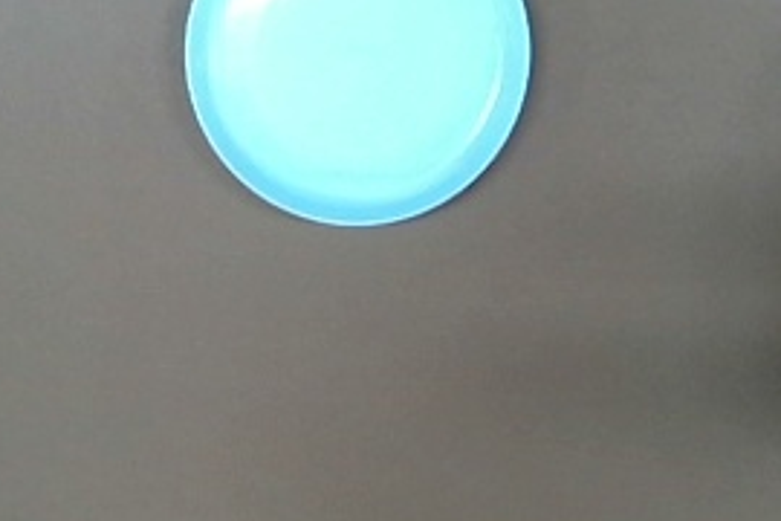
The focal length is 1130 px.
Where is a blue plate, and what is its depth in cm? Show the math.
Position in the image: (360, 24)
Opposite edges: (186, 52), (530, 52)
Apparent span = 530 - 186 = 344 px
Actual span ≈ 18.6 cm
Distance from the camera = focal length × actual span / apparent span = 1130 × 18.6 / 344 = 61.1 cm
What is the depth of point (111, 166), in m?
0.635
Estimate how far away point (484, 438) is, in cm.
64.4
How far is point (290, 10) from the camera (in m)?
0.612
